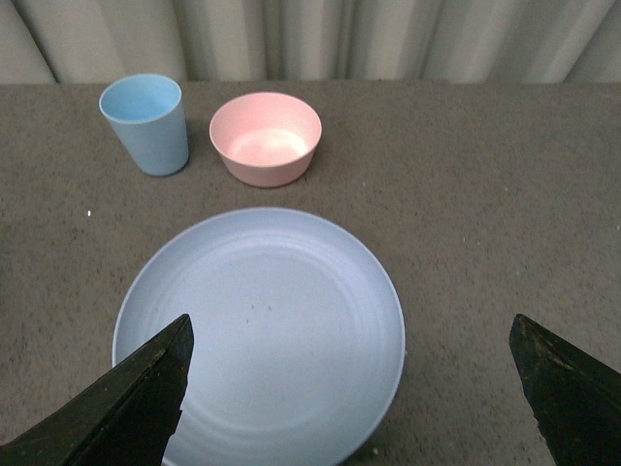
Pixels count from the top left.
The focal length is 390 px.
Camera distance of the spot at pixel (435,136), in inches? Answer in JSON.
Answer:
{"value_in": 19.1}
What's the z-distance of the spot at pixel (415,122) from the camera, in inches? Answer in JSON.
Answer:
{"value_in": 19.7}
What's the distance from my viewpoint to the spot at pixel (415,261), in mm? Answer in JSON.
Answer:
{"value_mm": 370}
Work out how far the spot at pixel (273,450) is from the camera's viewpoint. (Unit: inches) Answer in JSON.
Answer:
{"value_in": 10.5}
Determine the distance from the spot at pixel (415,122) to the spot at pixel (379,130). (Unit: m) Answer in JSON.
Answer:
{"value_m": 0.052}
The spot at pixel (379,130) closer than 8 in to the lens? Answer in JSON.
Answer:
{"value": false}
